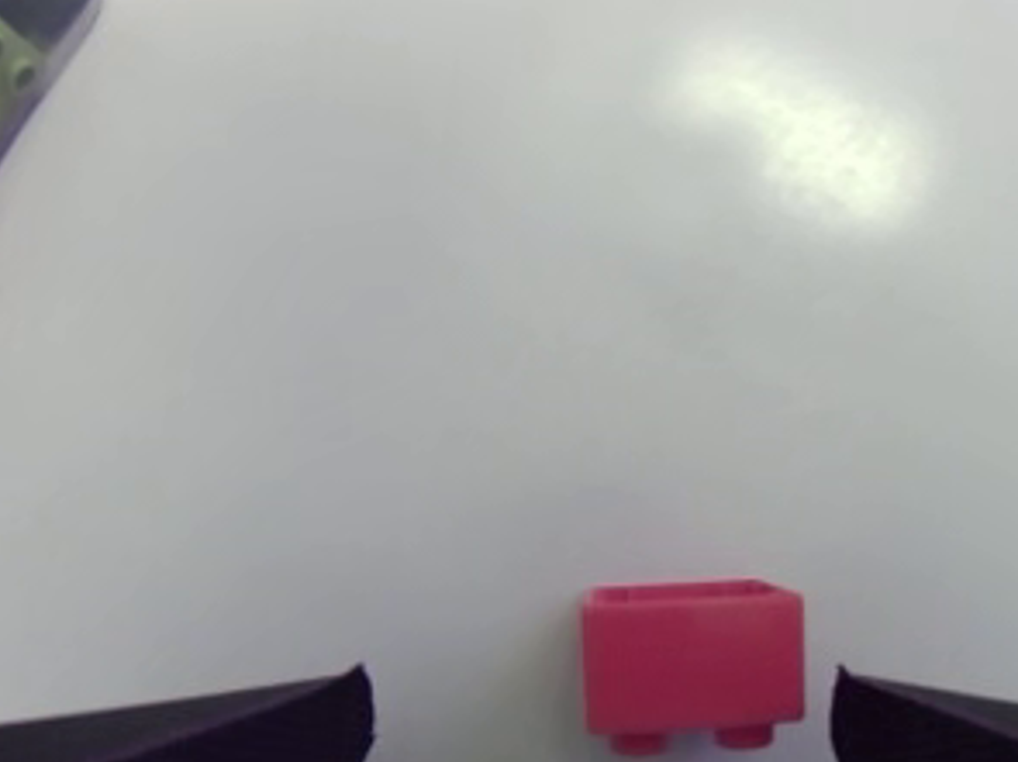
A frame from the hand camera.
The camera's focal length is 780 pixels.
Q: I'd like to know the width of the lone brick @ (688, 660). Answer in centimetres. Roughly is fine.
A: Approximately 2 cm.
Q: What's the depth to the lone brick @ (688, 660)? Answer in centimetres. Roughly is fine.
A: 11 cm, roughly.
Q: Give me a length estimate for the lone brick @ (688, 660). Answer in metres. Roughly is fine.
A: Probably 0.03 m.
